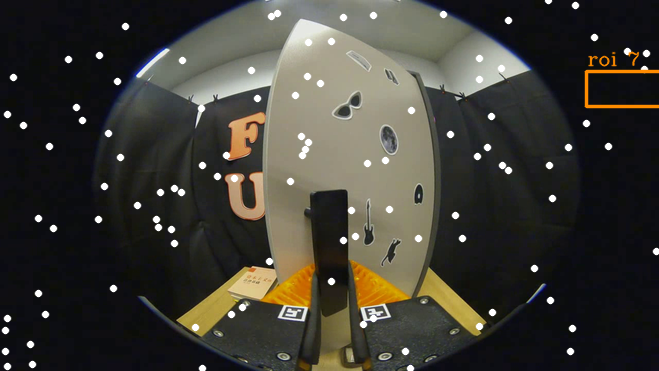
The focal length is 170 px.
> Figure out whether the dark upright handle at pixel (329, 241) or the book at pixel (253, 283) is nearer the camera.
the dark upright handle
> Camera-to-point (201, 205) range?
79.9 centimeters
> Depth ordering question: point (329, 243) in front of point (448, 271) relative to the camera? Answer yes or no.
yes
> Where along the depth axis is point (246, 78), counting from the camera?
88.6 centimeters
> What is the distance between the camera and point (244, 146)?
84.4 centimeters
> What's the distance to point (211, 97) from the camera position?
87.5 centimeters
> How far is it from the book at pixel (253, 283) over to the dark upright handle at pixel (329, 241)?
62.9 centimeters
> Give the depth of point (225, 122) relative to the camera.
85.3 centimeters
